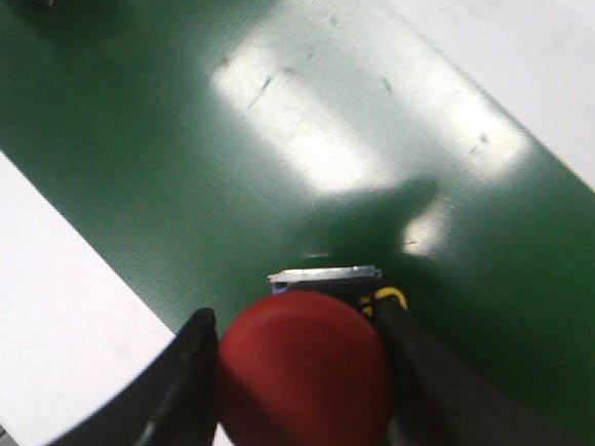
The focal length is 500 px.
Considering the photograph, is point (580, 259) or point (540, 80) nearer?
point (580, 259)

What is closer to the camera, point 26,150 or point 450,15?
point 26,150

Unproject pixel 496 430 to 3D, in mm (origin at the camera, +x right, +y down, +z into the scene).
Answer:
(26, 27, 67)

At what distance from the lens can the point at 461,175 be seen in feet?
0.56

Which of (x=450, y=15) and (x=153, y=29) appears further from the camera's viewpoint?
(x=450, y=15)

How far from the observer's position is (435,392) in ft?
0.26

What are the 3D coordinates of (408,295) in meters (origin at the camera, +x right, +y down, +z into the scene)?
(0.039, 0.025, 0.176)

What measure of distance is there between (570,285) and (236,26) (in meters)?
0.14

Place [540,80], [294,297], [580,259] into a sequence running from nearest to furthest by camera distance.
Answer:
1. [294,297]
2. [580,259]
3. [540,80]

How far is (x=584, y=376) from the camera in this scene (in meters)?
0.17

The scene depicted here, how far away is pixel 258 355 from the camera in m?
0.09

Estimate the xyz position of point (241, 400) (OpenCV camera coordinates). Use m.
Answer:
(-0.010, 0.032, 0.092)

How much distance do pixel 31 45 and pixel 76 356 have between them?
6.47 inches

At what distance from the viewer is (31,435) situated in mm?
283

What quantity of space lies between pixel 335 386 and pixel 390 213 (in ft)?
0.30

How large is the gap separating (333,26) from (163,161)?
77 mm

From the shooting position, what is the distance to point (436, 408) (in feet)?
0.24

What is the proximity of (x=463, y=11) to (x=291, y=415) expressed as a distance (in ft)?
0.71

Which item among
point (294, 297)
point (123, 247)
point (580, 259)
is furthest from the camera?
point (123, 247)

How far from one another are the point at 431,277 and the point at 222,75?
0.10 metres

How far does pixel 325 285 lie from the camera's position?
0.396 ft

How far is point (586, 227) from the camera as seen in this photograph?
16.7 centimetres

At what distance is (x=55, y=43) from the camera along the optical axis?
185 millimetres
